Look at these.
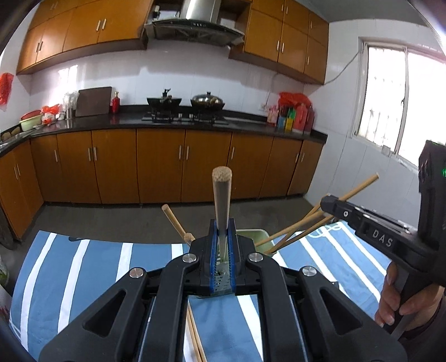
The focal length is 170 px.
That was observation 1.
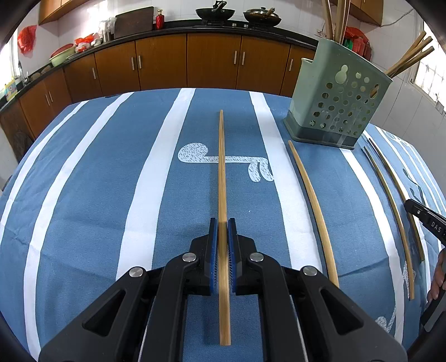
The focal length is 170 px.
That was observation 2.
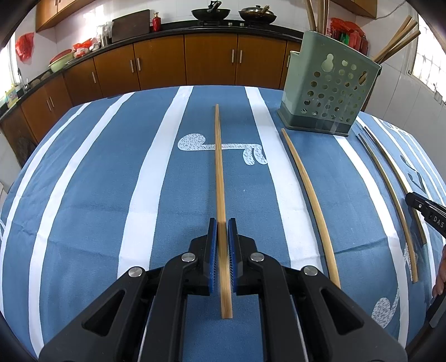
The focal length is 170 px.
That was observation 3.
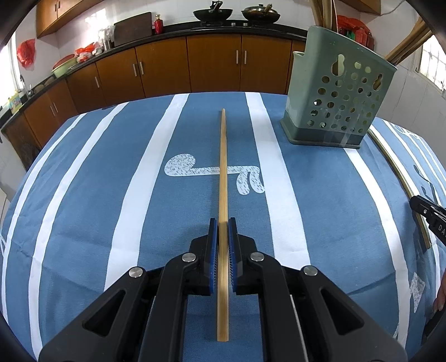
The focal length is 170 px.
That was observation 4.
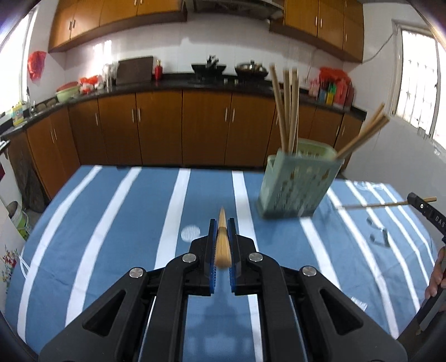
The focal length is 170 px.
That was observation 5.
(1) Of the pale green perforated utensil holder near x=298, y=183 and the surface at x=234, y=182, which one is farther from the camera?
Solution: The surface at x=234, y=182.
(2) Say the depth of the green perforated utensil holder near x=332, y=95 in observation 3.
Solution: Roughly 17.8 centimetres.
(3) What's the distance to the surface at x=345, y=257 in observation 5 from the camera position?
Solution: Roughly 24.5 centimetres.
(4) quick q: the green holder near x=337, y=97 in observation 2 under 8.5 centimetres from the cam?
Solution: No.
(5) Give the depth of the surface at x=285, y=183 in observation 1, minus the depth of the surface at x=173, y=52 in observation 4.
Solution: 92.5 centimetres.
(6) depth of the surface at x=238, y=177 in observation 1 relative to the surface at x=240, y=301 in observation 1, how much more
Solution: Roughly 131.4 centimetres.
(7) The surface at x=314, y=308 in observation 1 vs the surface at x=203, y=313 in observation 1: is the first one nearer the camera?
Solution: Yes.
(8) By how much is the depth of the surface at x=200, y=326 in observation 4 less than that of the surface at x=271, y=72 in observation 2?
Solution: 103.5 centimetres.
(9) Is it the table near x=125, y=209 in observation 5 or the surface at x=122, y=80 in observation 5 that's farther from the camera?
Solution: The surface at x=122, y=80 in observation 5.
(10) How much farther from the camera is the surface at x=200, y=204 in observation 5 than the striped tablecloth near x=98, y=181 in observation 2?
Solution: 19.2 centimetres.
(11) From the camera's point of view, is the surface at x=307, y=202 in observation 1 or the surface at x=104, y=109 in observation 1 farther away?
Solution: The surface at x=307, y=202 in observation 1.
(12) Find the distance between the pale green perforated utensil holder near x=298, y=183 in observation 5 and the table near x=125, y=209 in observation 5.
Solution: Roughly 32.7 centimetres.
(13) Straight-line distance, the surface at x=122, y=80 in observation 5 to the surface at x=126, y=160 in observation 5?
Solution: Roughly 90.3 centimetres.
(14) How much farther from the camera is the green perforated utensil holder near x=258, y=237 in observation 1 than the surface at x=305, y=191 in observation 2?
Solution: 14.9 centimetres.
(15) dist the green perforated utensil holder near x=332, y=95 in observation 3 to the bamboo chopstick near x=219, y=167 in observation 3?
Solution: Roughly 18.5 centimetres.
